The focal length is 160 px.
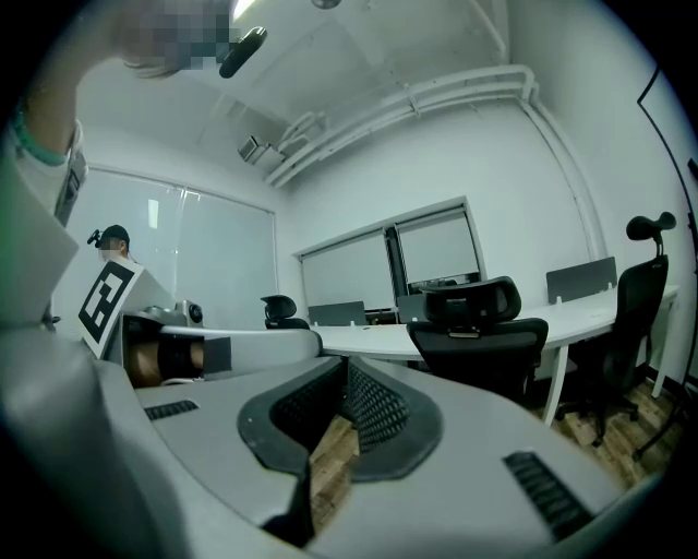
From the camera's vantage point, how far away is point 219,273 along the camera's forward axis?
1.505 metres

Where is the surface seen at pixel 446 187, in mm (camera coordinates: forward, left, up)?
(1311, -917, 860)

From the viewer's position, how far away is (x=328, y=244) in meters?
2.090

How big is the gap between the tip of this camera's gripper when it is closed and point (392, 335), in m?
1.200

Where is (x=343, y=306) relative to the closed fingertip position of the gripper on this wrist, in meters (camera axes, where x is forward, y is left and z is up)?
(1.703, 0.067, -0.260)

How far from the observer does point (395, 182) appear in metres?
1.564

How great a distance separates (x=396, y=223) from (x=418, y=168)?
24.47 inches

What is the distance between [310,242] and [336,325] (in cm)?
112.2

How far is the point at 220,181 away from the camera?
1.523 meters

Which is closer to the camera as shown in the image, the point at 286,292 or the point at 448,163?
the point at 448,163

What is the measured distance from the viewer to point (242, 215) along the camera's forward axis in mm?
1770

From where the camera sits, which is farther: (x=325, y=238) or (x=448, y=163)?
(x=325, y=238)

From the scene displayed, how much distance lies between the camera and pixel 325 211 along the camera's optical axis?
2019mm

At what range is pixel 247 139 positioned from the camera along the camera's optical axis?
1562mm

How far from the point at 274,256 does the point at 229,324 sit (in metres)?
1.027

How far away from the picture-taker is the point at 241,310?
65.39 inches

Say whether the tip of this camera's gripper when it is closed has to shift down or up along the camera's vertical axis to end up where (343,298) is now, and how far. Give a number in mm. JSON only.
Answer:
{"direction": "down", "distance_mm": 201}

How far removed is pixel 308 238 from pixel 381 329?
4.899 ft

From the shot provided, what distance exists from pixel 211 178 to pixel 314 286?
75.63 inches

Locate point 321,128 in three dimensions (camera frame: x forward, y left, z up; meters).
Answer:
(1.541, 0.337, 1.778)

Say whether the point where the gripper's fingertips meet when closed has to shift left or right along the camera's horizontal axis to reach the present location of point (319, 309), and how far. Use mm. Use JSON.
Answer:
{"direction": "left", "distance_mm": 372}

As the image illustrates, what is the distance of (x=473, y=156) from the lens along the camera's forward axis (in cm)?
114.5

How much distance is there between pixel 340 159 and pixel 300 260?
152.2cm

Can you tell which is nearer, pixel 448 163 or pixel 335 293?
pixel 448 163

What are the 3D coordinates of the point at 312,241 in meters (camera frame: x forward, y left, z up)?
(2.116, 0.491, 0.479)
